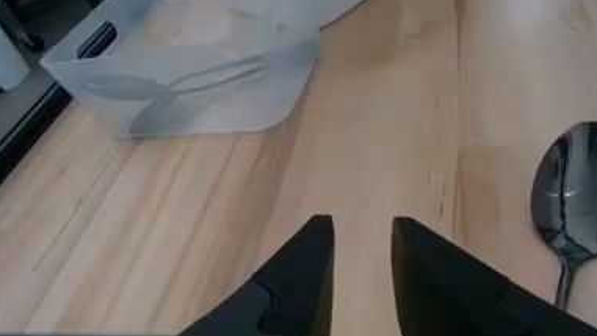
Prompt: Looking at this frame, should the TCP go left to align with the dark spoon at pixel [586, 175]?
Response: No

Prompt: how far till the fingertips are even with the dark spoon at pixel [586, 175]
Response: 4.4 in

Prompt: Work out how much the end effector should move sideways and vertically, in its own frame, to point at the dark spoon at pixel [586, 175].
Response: 4.2 in right / 1.1 in down

